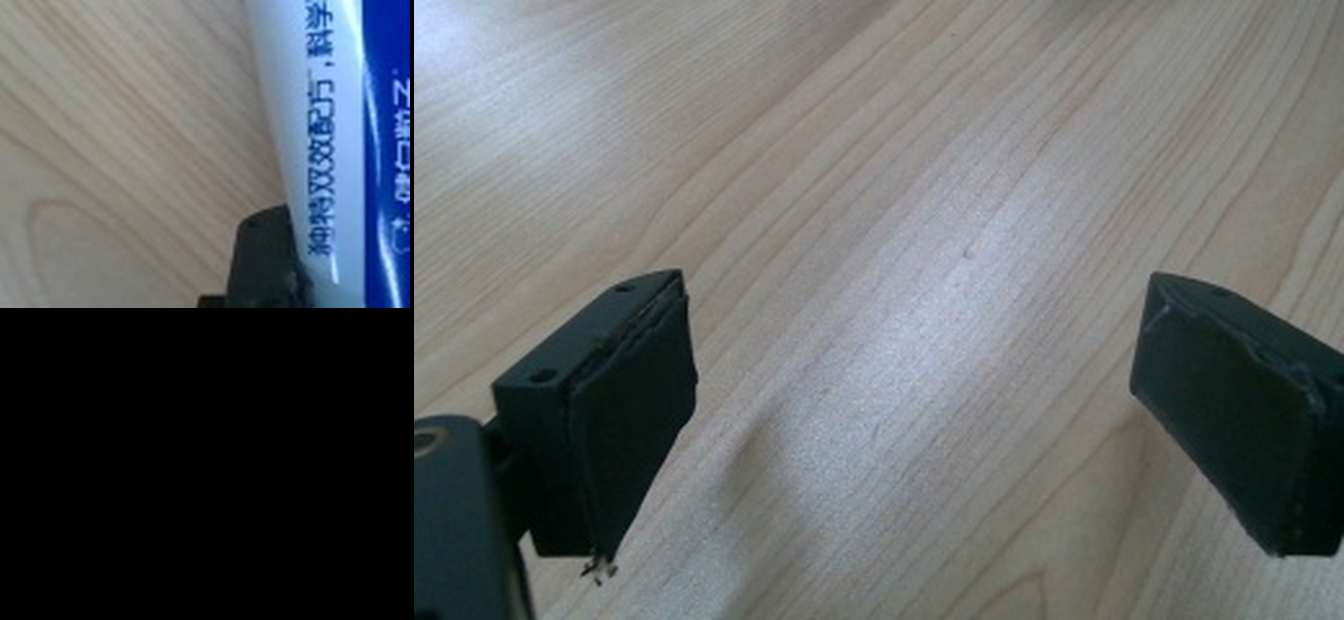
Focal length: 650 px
Between pixel column 228, row 43 and pixel column 309, row 255, which is nearer the lens?
pixel column 309, row 255
Between pixel column 25, row 162 and the tube at column 372, row 88, which is nearer the lens?
tube at column 372, row 88
Between pixel column 297, row 183 and pixel column 79, row 132, which is nearer the lens?
pixel column 297, row 183
